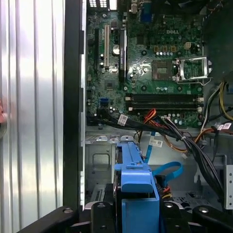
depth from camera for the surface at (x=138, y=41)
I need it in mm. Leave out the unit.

409

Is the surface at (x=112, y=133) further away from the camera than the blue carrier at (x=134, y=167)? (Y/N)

Y.

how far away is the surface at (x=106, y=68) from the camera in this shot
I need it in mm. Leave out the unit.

403

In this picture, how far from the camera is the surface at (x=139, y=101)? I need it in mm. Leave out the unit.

393

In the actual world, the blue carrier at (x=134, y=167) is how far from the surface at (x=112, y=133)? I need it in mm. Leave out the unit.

282

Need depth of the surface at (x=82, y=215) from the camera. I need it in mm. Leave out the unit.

110

